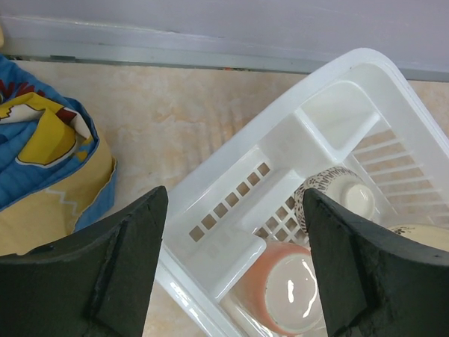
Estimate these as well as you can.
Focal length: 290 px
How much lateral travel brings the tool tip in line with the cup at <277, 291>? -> The TCP must translate sideways to align with the cup at <277, 291>, by 1.6 in to the right.
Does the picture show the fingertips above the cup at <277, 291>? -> Yes.
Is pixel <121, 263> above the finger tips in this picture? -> No.
